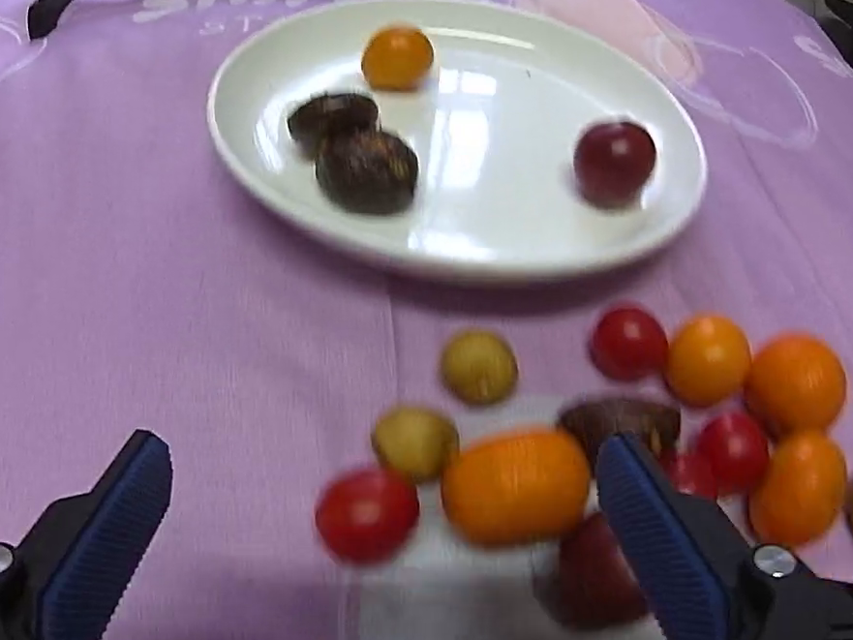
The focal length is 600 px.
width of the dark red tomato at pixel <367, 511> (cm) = 3.1
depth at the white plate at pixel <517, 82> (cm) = 35.0
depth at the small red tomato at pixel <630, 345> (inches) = 8.2
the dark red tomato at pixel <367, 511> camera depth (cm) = 15.9
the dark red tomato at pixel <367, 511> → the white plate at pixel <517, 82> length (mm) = 282
